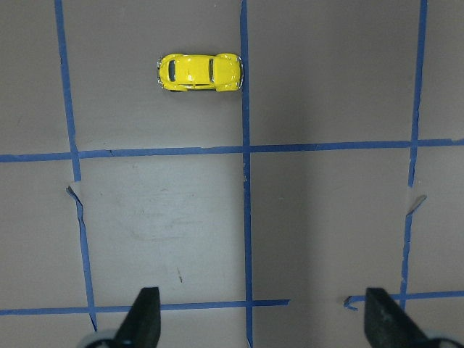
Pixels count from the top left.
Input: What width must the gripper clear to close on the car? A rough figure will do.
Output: 4 centimetres
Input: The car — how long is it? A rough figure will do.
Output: 11 centimetres
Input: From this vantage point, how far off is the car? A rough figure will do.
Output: 43 centimetres
